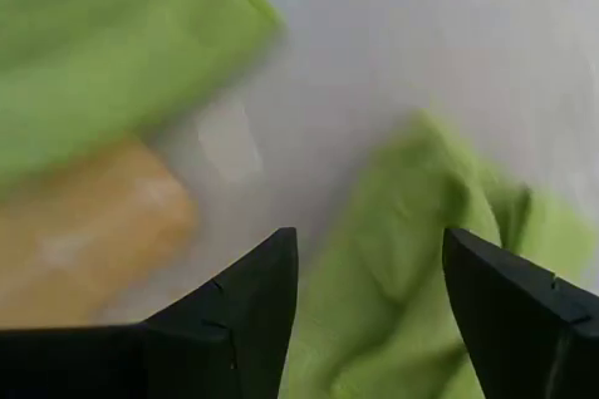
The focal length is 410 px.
is the light green towel at 430,262 on the gripper's right side
Answer yes or no.
Yes.
Looking down the gripper's axis, how far ahead of the tips is the light green towel at 430,262? Give it in cm. Number only.
3.2
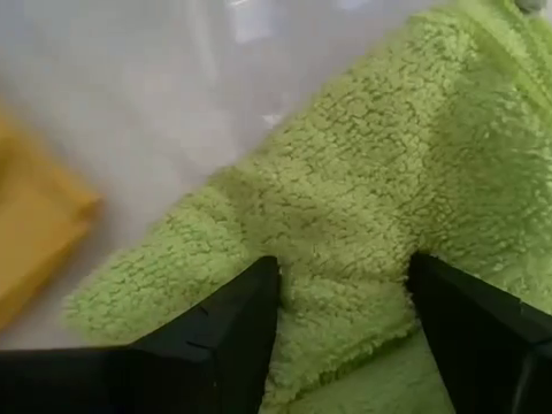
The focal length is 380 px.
is the light green towel at 401,197 on the gripper's right side
Answer yes or no.
Yes.
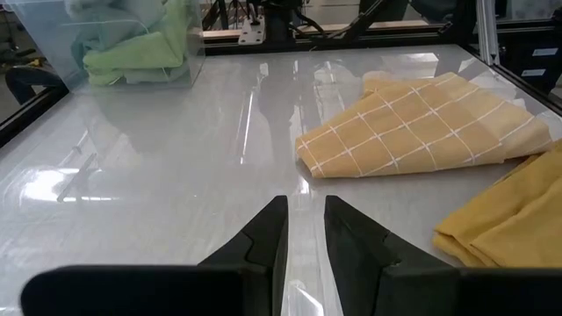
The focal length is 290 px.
is the checked towels at 421,123 on the gripper's right side
Answer yes or no.
Yes.
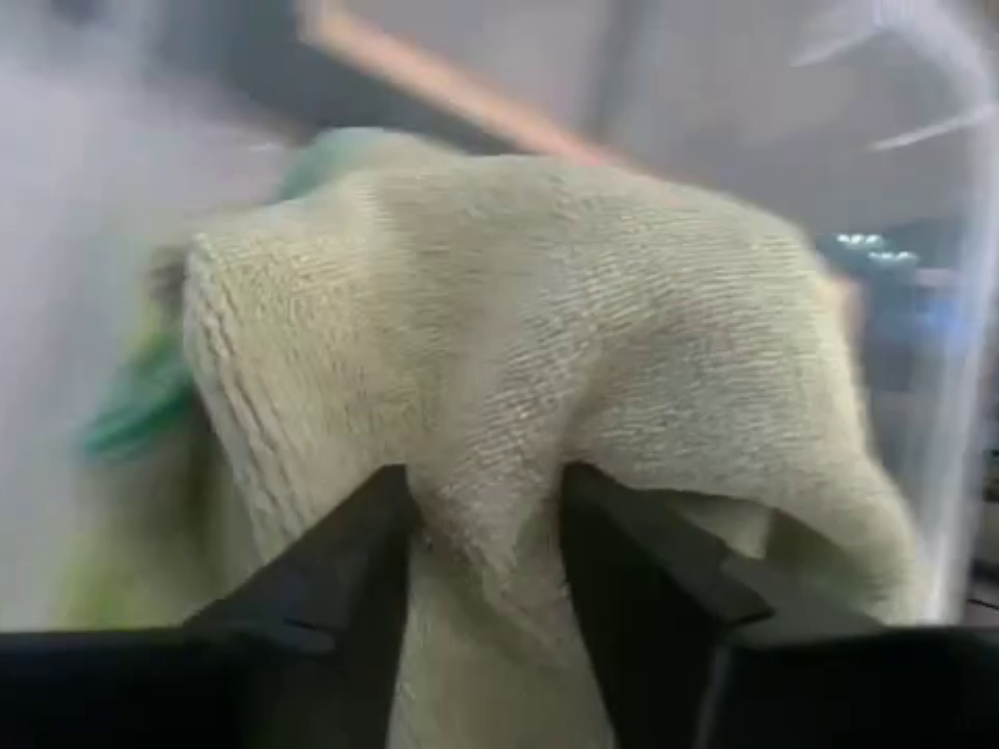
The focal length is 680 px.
is the sage towel at 583,356 on the gripper's right side
Answer yes or no.
Yes.
